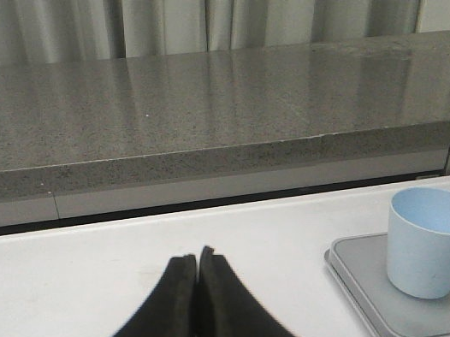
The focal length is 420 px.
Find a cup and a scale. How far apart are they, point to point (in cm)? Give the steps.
Cup: at (430, 235), depth ~ 34.4 cm
Scale: at (421, 334), depth ~ 35.9 cm
Gap in the image plane ~ 8.5 cm
Depth gap = 35.9 - 34.4 = 1.5 cm
Total distance = sqrt(gap in the image plane**2 + depth gap**2) = sqrt(8.5**2 + 1.5**2) = 8.6 cm
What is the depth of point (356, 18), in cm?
117.0
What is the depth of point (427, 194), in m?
0.40
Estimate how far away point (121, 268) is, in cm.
50.1
